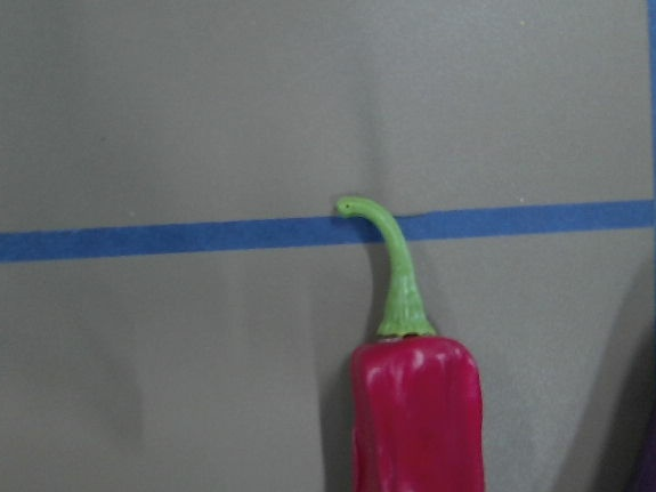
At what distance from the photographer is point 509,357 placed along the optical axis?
0.19 m

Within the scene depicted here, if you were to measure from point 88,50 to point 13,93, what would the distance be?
2.8cm

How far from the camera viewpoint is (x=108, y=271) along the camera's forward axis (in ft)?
0.58

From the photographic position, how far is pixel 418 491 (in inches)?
6.10

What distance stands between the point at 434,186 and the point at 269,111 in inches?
2.44

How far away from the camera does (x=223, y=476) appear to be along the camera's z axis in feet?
0.61

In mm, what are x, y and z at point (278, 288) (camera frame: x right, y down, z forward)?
(-17, 15, 183)

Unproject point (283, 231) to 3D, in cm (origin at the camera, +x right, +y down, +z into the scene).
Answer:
(-1.5, -0.5, 18.2)

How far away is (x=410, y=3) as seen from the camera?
182 mm

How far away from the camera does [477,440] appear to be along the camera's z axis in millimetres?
160

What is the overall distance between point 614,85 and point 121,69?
0.17 m

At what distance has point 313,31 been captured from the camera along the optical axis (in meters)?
0.18

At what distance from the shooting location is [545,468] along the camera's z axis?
7.62 inches

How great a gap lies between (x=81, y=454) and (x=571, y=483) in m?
0.18

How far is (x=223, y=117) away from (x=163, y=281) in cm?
5.9

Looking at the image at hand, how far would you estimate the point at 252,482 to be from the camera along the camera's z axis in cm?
18.6

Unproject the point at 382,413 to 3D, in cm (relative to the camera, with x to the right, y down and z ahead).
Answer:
(1.6, 5.0, 15.6)

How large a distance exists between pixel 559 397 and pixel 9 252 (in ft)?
0.65
